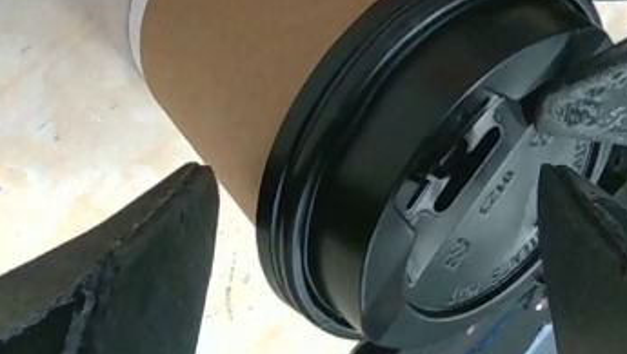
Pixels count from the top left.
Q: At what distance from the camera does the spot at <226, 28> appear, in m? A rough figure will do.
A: 0.17
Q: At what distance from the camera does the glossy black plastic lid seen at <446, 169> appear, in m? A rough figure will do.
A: 0.14
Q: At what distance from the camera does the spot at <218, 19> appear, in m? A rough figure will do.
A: 0.17
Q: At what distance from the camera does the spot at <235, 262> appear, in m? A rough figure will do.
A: 0.29
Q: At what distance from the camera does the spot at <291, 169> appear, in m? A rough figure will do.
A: 0.14
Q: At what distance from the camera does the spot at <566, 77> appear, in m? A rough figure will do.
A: 0.14
